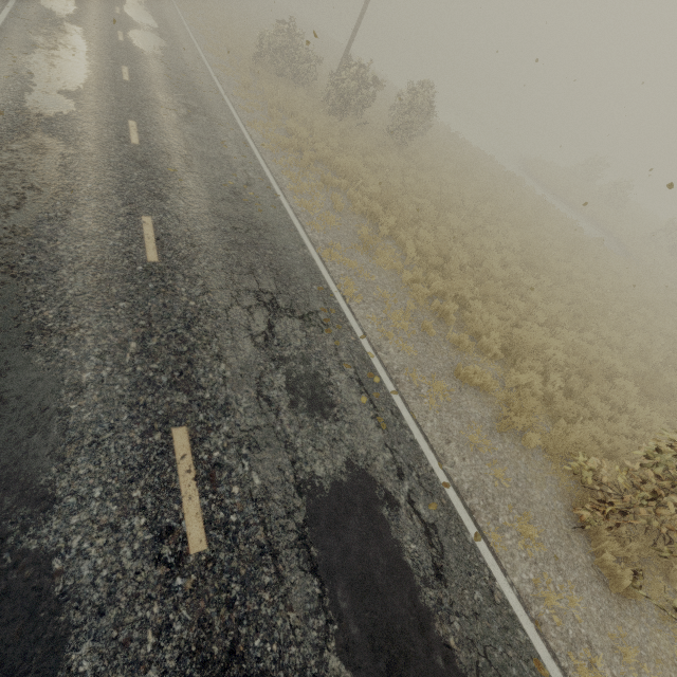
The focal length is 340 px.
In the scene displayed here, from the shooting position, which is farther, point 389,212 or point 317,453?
point 389,212

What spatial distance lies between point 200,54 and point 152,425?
21183mm

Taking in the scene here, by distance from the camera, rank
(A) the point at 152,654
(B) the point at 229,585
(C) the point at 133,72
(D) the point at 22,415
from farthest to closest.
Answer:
(C) the point at 133,72 > (D) the point at 22,415 > (B) the point at 229,585 > (A) the point at 152,654

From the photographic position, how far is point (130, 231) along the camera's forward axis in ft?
21.9

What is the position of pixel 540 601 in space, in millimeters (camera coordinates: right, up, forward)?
(2846, -3713, 4781)

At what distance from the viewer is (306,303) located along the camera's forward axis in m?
7.09

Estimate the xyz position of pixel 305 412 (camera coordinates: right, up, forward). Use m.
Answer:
(-0.52, -1.15, 5.28)

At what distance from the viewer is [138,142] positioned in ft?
29.8

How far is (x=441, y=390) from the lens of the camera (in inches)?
272

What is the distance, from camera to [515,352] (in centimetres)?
891

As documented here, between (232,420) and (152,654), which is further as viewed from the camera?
(232,420)

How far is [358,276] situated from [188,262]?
4079 mm

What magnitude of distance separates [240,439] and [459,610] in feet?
11.4

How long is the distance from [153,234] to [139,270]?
1179 mm

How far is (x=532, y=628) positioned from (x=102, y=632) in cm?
495

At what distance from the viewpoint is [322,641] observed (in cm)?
350

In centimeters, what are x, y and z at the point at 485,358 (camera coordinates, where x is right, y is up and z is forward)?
(345, -46, 797)

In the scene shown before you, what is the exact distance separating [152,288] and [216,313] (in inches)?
45.3

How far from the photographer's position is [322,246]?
9148 millimetres

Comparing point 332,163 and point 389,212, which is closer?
point 389,212

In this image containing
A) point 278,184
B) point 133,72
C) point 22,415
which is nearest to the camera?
point 22,415

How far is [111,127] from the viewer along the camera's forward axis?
915 centimetres
